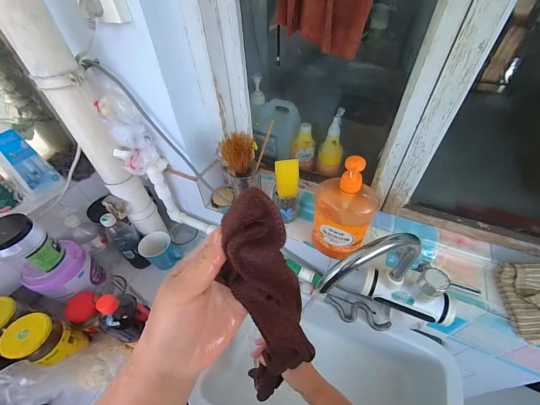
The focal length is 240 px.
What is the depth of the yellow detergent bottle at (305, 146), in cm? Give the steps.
Endpoints: (305, 122), (301, 170)
Actual size ≈ 13.6 cm
Apparent size = sqrt((305 - 301)^2 + (170 - 122)^2) = 48 px
Depth = focal length * actual size / apparent size = 240 * 13.6 / 48 = 68.0 cm
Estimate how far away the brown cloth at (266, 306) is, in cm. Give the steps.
Endpoints: (236, 198), (282, 380)
Actual size ≈ 15.9 cm
Apparent size = sqrt((282 - 236)^2 + (380 - 198)^2) = 188 px
Depth = focal length * actual size / apparent size = 240 * 15.9 / 188 = 20.3 cm
